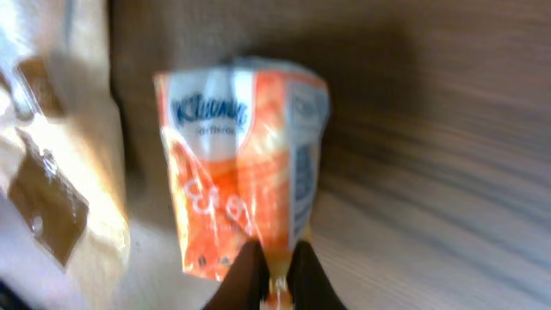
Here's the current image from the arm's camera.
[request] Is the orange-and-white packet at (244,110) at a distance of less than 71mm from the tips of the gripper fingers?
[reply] Yes
